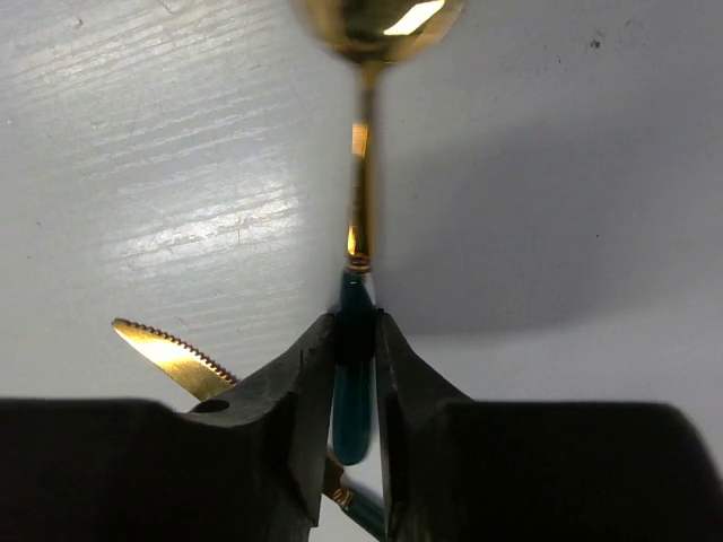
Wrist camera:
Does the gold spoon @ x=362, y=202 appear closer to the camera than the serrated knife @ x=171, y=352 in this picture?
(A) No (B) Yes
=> B
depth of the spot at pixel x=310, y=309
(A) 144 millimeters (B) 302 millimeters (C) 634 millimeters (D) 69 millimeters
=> A
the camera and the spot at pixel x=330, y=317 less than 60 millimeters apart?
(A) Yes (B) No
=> B
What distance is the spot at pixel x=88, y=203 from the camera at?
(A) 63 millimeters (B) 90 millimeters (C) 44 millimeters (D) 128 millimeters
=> D
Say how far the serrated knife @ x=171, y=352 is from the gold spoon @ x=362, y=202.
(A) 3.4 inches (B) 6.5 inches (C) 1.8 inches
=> A
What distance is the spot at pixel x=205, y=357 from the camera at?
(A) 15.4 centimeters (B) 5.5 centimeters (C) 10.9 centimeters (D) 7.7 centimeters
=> A
